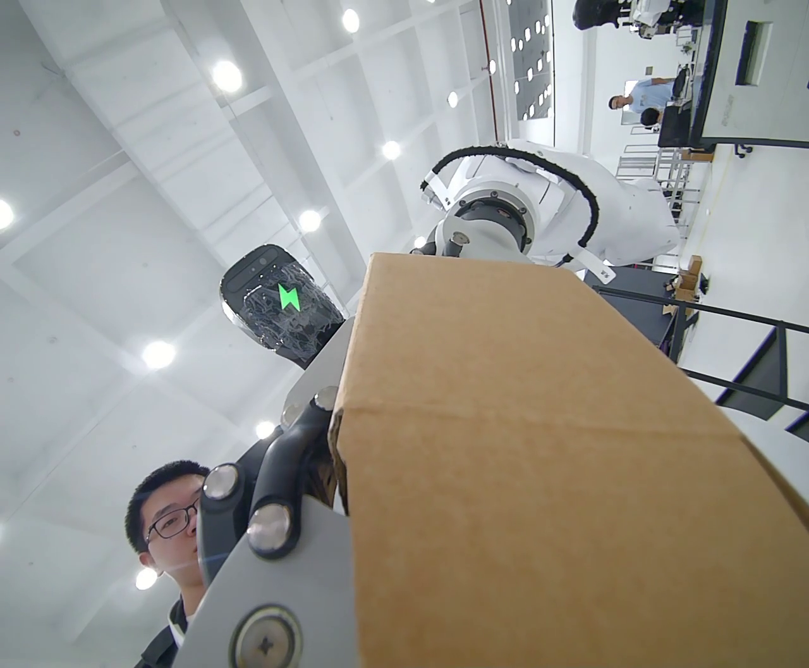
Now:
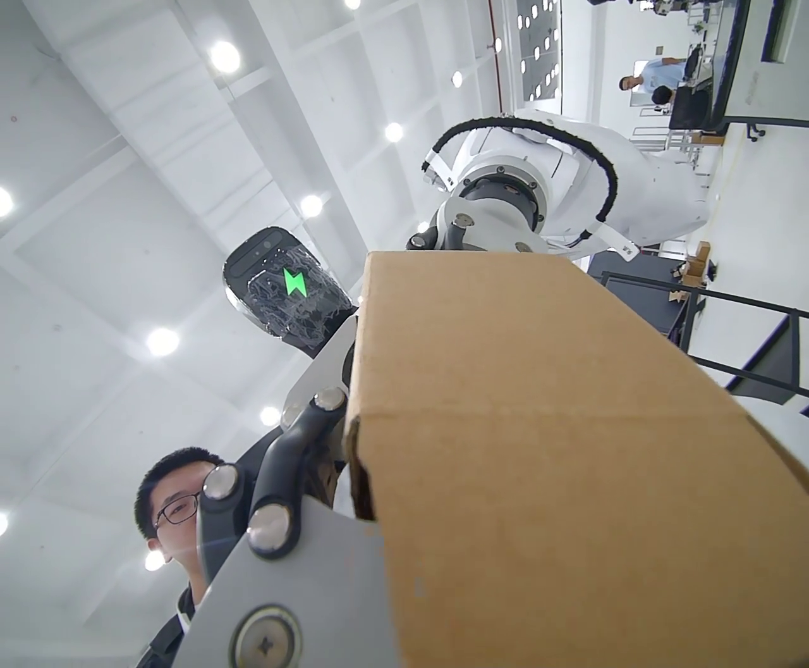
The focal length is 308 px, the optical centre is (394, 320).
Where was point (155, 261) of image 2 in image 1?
[153, 274]
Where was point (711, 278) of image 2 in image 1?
[704, 291]
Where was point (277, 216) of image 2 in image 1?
[275, 231]
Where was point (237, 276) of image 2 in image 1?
[233, 291]
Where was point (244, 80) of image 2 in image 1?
[246, 98]
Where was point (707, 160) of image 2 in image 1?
[697, 176]
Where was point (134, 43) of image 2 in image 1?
[138, 62]
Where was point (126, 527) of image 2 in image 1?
[117, 542]
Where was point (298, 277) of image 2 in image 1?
[292, 292]
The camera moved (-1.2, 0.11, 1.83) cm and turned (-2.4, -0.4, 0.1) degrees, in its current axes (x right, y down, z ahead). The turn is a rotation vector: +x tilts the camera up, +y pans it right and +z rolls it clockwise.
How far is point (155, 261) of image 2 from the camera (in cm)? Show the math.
Same point in image 1: (153, 274)
Lens distortion: small
Without the rotation = (153, 274) rotated by (2.4, 0.4, -0.1) degrees = (155, 261)
Parallax in x = 155 - 155 = 0 px, too small to triangulate
Depth ≈ 269.9 cm
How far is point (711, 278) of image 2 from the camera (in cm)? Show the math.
Same point in image 1: (704, 291)
Lens distortion: too large to triangulate
Depth ≈ 294.4 cm
